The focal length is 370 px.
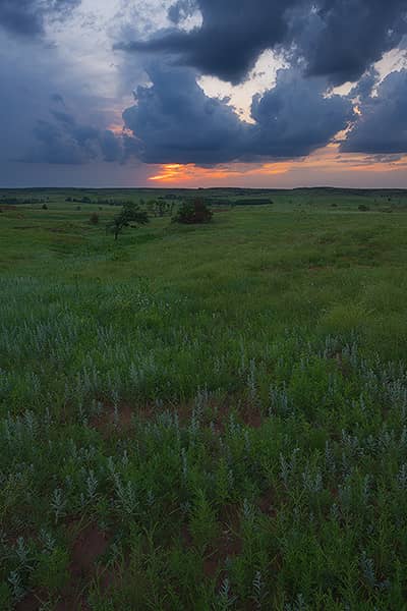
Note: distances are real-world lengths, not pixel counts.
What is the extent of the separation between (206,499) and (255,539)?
22.5 inches

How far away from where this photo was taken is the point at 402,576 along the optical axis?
2.33m

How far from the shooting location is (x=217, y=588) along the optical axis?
2.44m

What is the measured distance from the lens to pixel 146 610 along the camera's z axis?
226 cm

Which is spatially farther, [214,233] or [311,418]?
[214,233]

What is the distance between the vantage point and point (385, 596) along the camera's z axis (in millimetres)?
2217

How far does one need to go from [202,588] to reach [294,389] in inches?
106

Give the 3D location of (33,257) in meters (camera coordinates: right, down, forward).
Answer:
(-17.54, -4.97, 38.00)

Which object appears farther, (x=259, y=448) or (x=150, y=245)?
(x=150, y=245)

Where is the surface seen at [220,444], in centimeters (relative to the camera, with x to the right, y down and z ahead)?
(16, 136, 362)

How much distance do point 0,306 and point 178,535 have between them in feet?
28.2

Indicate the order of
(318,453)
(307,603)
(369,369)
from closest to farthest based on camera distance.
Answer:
(307,603) → (318,453) → (369,369)

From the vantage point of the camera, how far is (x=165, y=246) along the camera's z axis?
38000 millimetres

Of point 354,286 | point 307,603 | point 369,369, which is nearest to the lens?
point 307,603

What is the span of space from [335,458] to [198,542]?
5.05 feet

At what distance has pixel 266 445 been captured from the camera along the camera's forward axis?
3.60m

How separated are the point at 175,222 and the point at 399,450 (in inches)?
2968

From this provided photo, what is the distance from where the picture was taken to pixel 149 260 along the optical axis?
25.6 metres

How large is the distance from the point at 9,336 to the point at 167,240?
139 feet

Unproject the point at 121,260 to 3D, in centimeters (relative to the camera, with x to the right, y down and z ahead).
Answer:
(-608, -336, 2741)

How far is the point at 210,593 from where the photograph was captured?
2248mm

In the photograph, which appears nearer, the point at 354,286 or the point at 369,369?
the point at 369,369

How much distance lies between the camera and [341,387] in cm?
474
